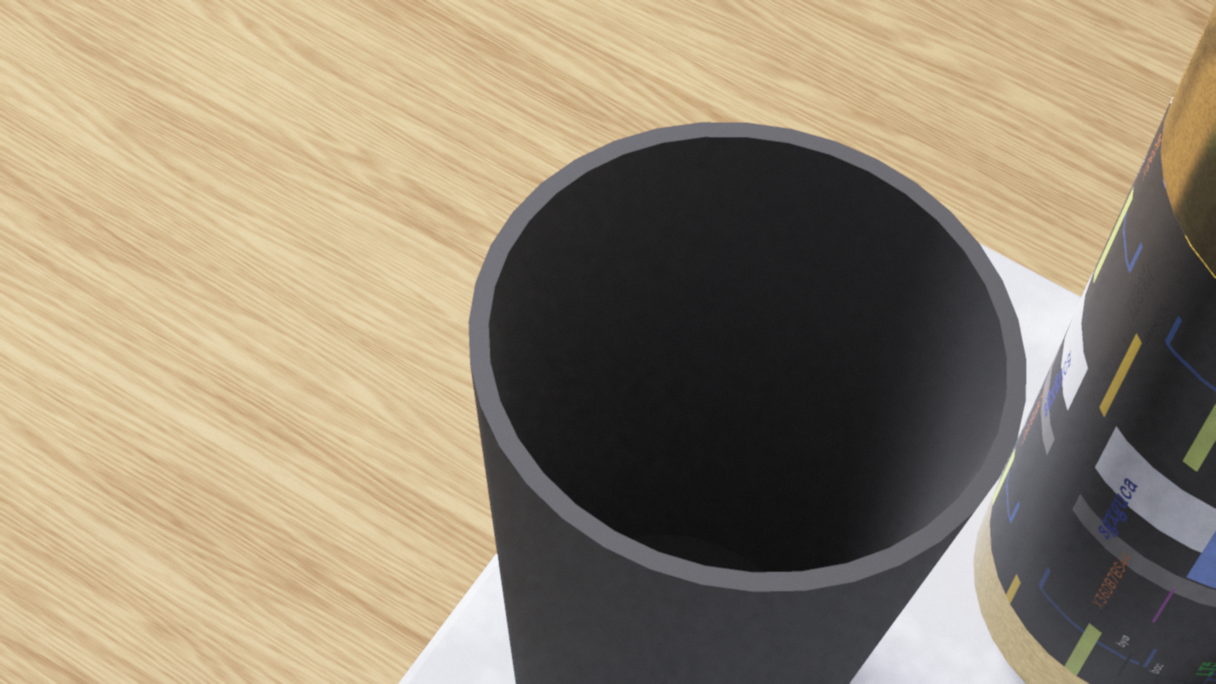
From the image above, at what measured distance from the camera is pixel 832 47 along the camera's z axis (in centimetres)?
152.6

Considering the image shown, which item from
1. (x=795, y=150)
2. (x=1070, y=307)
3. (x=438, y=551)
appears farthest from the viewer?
(x=438, y=551)

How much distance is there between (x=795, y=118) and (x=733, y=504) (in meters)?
1.073

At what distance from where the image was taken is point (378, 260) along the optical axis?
1.399 meters

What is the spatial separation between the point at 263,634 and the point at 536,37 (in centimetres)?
46.3

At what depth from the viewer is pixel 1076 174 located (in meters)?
1.484

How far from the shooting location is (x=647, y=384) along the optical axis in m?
0.409

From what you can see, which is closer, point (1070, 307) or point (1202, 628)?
point (1202, 628)

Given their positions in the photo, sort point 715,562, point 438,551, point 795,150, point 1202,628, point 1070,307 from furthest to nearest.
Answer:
point 438,551, point 1070,307, point 715,562, point 1202,628, point 795,150

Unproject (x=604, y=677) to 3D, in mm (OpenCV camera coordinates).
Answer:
(-1, 53, 366)

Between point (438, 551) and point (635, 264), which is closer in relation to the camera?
point (635, 264)

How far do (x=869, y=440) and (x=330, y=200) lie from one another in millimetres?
1052

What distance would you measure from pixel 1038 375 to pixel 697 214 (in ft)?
0.427

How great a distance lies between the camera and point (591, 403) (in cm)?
40.5

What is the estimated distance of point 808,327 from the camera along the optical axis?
0.393 meters

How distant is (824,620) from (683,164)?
7.9 centimetres

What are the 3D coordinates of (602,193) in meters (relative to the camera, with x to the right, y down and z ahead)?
(-0.001, -0.024, 0.363)

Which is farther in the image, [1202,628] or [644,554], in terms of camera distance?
[1202,628]

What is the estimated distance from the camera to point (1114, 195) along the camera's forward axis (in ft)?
4.845

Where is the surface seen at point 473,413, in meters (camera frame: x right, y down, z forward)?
(-0.079, 0.042, 1.344)

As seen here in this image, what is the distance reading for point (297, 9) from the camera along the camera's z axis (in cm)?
150.5

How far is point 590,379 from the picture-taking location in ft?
1.310

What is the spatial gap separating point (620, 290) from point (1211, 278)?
10.0cm
